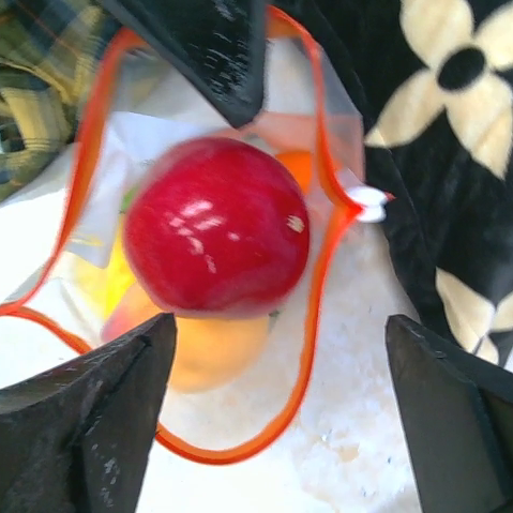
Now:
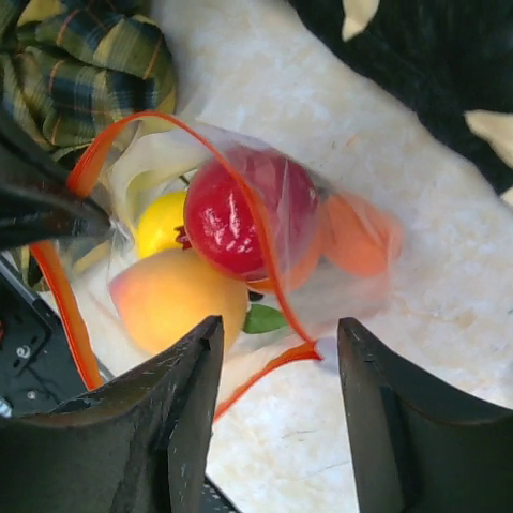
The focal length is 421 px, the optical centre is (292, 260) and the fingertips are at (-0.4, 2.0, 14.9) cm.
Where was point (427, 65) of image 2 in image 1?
[426, 212]
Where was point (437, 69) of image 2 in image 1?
[438, 221]
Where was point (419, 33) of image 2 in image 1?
[440, 184]
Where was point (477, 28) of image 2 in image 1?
[491, 212]
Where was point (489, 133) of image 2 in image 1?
[449, 297]
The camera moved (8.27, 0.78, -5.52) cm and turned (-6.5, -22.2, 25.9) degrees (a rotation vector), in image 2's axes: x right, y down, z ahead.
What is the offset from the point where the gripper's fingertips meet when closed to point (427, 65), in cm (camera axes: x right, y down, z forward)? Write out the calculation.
Same point in image 1: (426, 212)
Lens distortion: small
Without the rotation = (426, 212) rotated by (6.5, 22.2, -25.9) degrees = (584, 36)
Disparity in x = 584 - 427 = 157 px
Pixels from centre = 584 - 292 = 292 px
Depth = (focal length * move right - pixels from centre * move ahead) / disparity = (421 * 8.27 - 292 * (-5.52)) / 157 = (3481.67 - (-1611.84)) / 157 = 5093.51 / 157 = 32.4 cm
Right of the camera ~ 10.5 cm
Down from the camera ~ -15.2 cm
From the fingertips = (right, down, depth) - fingertips = (10.5, -15.2, 32.4) - (-0.4, 2.0, 14.9) = (10.9, -17.2, 17.5) cm
Would closing now pinch that exact spot? no
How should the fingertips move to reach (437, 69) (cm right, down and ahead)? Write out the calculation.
Same point in image 1: (438, 221)
Lens distortion: small
Without the rotation = (438, 221) rotated by (6.5, 22.2, -25.9) degrees = (606, 37)
Disparity in x = 606 - 437 = 169 px
Pixels from centre = 606 - 292 = 314 px
Depth = (focal length * move right - pixels from centre * move ahead) / disparity = (421 * 8.27 - 314 * (-5.52)) / 169 = (3481.67 - (-1733.28)) / 169 = 5214.95 / 169 = 30.9 cm
Right of the camera ~ 10.7 cm
Down from the camera ~ -14.2 cm
From the fingertips = (right, down, depth) - fingertips = (10.7, -14.2, 30.9) - (-0.4, 2.0, 14.9) = (11.1, -16.2, 16.0) cm
Would closing now pinch that exact spot? no
